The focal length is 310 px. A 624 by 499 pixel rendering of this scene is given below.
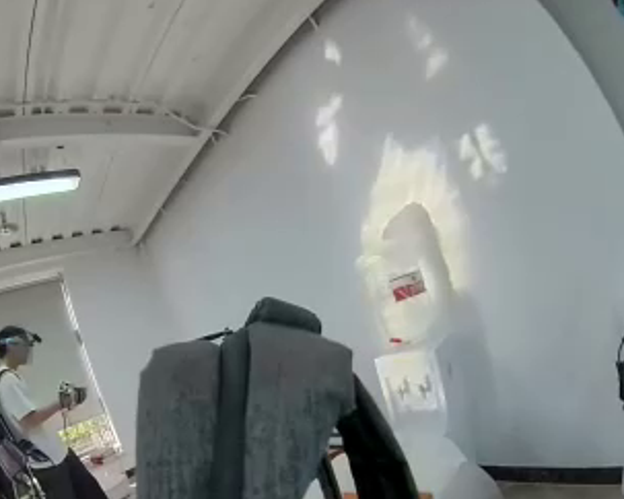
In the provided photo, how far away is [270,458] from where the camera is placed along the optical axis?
63 mm

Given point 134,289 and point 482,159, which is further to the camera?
point 134,289

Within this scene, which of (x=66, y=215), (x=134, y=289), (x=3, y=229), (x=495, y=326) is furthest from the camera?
(x=134, y=289)

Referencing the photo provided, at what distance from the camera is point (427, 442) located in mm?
1107

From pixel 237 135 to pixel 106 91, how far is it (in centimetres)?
96.9

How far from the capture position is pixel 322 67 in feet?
6.161

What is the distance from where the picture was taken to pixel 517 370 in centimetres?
130.9

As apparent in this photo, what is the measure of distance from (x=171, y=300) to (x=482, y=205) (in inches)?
120.27

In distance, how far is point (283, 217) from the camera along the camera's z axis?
2165mm

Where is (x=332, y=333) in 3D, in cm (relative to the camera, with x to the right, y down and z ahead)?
(14.3, 52.0, 196.4)

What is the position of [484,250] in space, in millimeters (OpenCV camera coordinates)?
(780, -27, 1422)

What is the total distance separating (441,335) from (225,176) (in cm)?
193.1

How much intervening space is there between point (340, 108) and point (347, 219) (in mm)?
628

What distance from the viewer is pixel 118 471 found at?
202.4 cm

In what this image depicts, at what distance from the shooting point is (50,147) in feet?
5.765

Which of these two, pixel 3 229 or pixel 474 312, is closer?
pixel 474 312

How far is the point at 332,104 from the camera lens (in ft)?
6.110

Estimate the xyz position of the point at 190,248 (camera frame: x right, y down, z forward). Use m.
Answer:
(-1.161, -0.049, 2.914)

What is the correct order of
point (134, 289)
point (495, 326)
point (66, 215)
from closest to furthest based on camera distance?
point (495, 326), point (66, 215), point (134, 289)

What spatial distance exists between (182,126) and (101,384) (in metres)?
2.641

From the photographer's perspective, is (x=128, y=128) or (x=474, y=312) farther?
(x=128, y=128)

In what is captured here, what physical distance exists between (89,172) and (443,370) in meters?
2.834

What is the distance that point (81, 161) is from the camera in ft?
6.819
